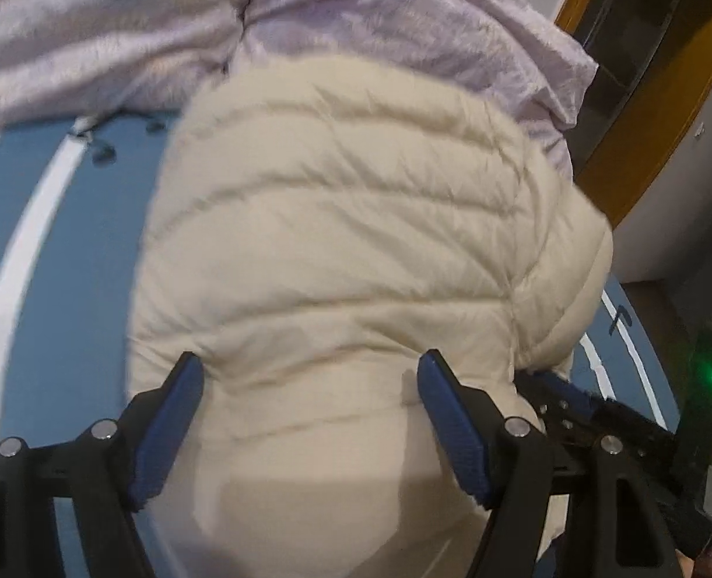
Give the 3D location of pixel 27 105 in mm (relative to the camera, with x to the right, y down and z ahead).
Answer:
(-340, -191, 217)

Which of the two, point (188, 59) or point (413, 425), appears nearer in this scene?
point (413, 425)

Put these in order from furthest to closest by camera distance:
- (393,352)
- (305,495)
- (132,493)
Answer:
(393,352) > (305,495) > (132,493)

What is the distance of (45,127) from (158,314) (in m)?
0.347

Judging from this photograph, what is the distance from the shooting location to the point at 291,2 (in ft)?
0.962

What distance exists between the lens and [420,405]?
11.3 cm

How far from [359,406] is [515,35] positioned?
19.88 inches

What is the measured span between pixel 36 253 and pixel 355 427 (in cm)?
24.9

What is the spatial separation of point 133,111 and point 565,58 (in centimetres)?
62.1

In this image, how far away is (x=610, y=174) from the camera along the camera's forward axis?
1243mm

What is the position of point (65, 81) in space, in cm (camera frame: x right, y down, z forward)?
(-29.0, -21.1, 22.7)

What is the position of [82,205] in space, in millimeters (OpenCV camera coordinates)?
(-217, -64, 219)

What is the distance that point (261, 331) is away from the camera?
0.106 metres

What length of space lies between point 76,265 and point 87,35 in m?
0.265

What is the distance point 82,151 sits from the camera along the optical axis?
0.823ft

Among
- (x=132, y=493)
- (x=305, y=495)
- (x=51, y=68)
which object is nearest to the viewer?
(x=132, y=493)

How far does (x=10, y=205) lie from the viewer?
0.187m

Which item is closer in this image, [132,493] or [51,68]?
[132,493]

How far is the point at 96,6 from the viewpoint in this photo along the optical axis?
0.201 m

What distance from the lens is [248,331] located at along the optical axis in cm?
10.6

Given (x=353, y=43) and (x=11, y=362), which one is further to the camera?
(x=353, y=43)

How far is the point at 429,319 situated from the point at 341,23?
35.3cm

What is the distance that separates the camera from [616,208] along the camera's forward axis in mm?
1242
